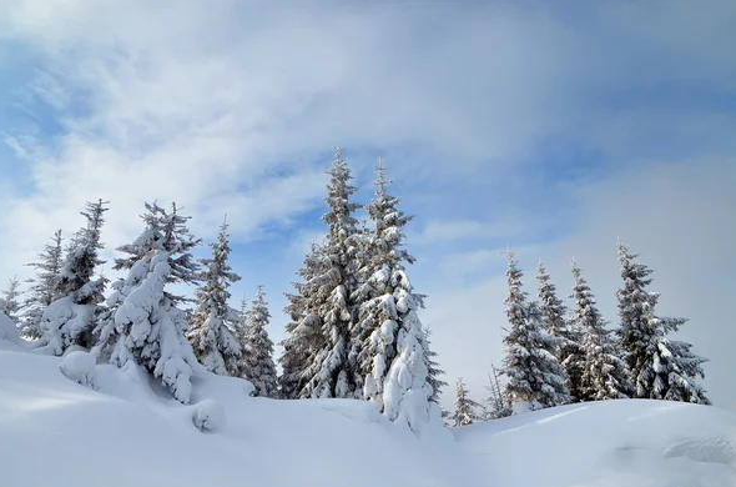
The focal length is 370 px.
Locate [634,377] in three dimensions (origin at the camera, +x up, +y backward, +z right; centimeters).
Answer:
(-907, -2504, 1800)

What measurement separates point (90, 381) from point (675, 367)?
96.7ft

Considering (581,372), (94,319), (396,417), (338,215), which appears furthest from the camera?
(581,372)

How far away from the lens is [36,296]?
26.3m

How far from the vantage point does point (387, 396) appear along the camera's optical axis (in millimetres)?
14228

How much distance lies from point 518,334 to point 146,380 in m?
20.1

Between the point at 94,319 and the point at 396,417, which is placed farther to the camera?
the point at 94,319

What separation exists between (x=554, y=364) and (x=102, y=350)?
23.1 metres

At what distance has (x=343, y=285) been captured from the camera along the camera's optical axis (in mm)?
20929

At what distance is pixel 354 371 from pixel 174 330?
917 centimetres

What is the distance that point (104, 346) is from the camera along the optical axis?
45.5 feet

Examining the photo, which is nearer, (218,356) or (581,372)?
(218,356)

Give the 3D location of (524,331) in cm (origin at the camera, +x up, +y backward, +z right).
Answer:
(-549, -2312, 978)

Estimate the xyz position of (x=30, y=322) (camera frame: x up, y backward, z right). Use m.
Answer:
(-5.27, -24.52, -22.48)

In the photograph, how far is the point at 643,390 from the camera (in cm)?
2430

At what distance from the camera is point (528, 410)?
2163 cm

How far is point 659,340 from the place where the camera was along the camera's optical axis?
77.3 feet

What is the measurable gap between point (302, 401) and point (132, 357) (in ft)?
20.1

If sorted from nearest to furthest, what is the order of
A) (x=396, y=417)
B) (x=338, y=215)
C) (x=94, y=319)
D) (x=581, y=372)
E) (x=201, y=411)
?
(x=201, y=411), (x=396, y=417), (x=94, y=319), (x=338, y=215), (x=581, y=372)

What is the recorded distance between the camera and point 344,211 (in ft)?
73.2

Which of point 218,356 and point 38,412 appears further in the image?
point 218,356

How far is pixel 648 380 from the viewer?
23911 mm

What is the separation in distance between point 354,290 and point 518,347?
1070 cm
